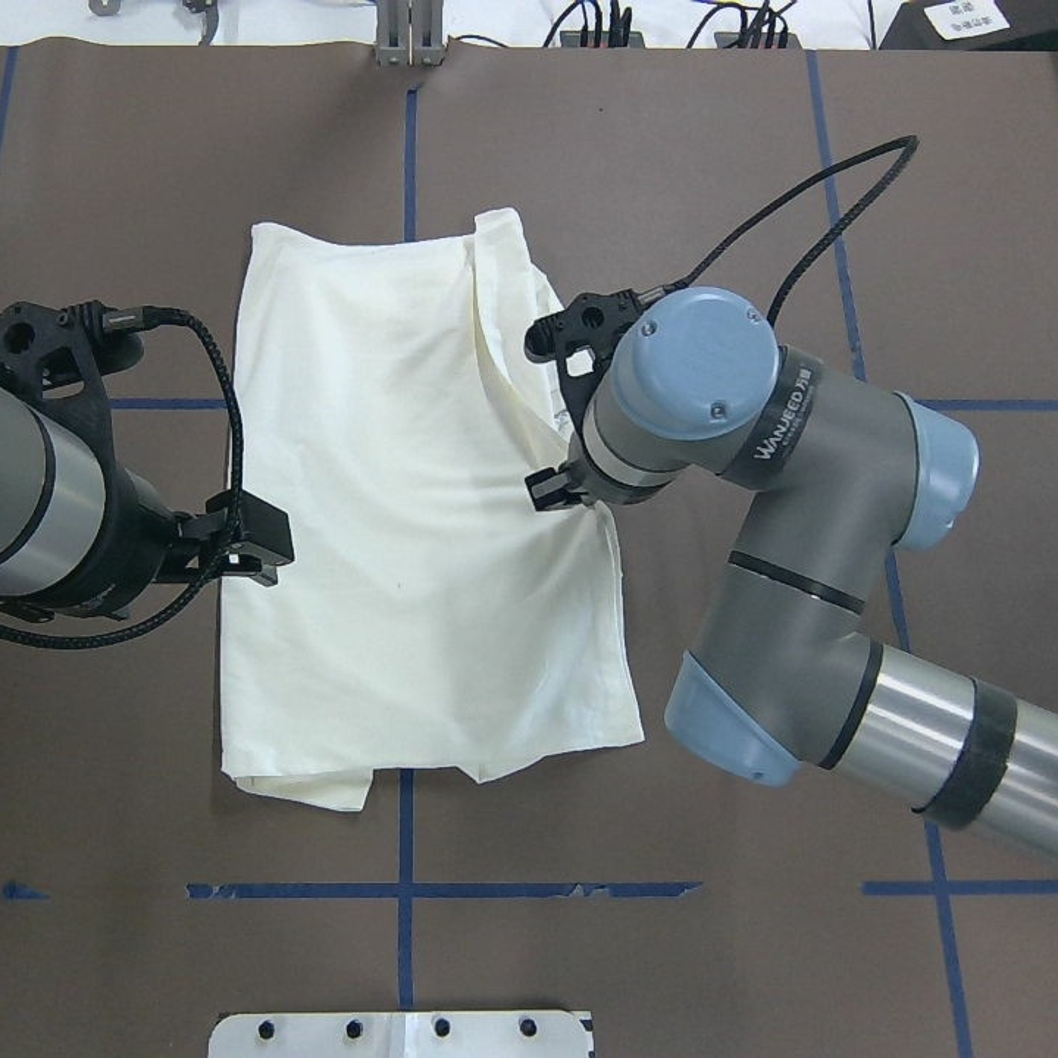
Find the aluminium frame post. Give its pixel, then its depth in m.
(407, 33), 0.991 m
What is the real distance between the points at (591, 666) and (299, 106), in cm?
62.4
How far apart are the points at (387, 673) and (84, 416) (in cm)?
39.8
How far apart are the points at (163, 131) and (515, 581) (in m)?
0.57
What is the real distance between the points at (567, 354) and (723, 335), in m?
0.18
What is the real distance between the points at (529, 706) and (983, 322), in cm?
55.6
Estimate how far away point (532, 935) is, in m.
0.75
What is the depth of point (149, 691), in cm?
80.5
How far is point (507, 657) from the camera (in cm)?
79.1
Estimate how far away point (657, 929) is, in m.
0.75
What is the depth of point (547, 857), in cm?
76.4
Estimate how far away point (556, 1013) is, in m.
0.72
